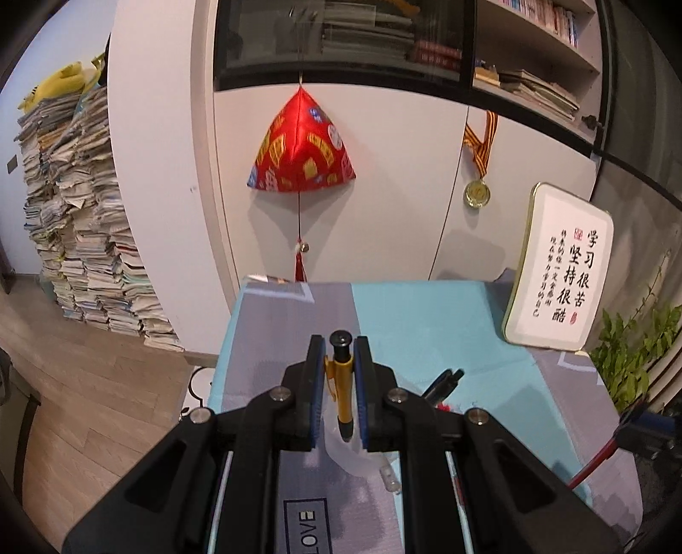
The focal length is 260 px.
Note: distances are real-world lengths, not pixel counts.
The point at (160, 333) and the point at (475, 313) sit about 1042 millimetres from each other.
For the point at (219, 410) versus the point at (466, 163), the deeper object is the point at (466, 163).
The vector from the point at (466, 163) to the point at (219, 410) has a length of 634 millimetres.
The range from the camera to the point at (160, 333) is 826 millimetres.
